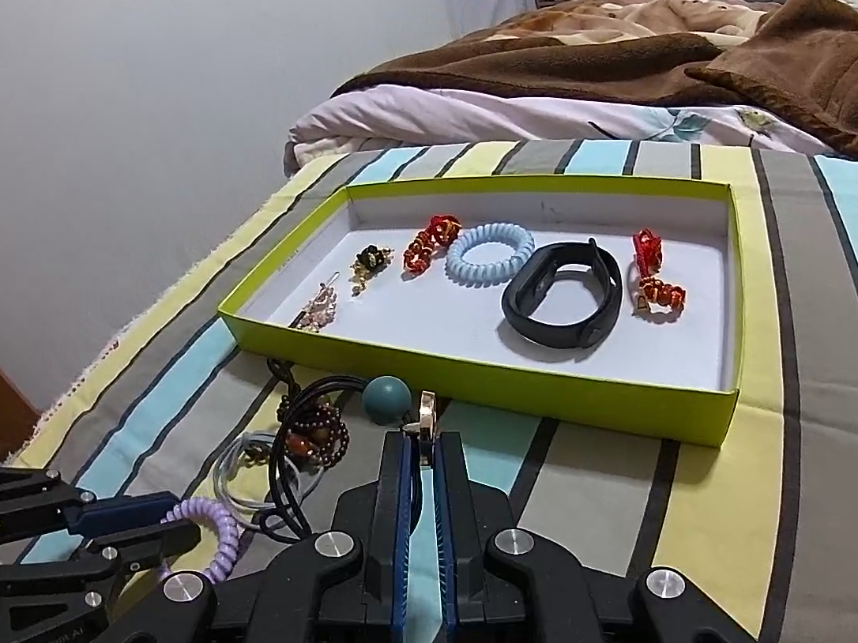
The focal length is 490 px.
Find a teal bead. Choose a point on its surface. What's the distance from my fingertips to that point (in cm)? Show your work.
Where the fingertips would meet: pixel (420, 460), depth ≈ 12.9 cm
Teal bead: pixel (385, 396), depth ≈ 12.8 cm
Forward = object depth - fingertip depth = 12.8 - 12.9 = -0.1 cm
Right of the fingertips ≈ -0.9 cm
Down from the fingertips ≈ -1.8 cm
Straight-line distance = √(forward² + right² + down²) = √((-0.1)² + (-0.9)² + (-1.8)²) = 2.0 cm
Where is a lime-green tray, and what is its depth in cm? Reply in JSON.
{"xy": [499, 392], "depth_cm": 19.6}
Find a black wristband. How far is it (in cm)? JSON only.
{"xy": [567, 302], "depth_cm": 24.1}
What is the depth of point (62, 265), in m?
1.05
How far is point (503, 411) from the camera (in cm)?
20.6
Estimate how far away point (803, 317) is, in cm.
18.1
